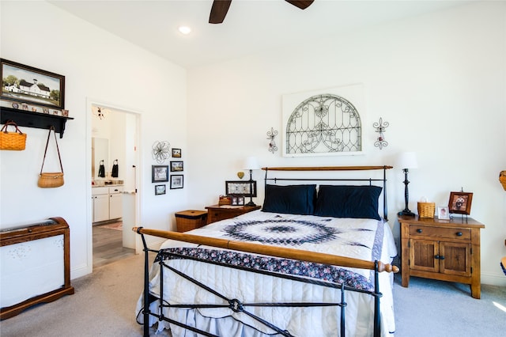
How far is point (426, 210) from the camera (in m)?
2.834
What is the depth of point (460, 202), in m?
2.807
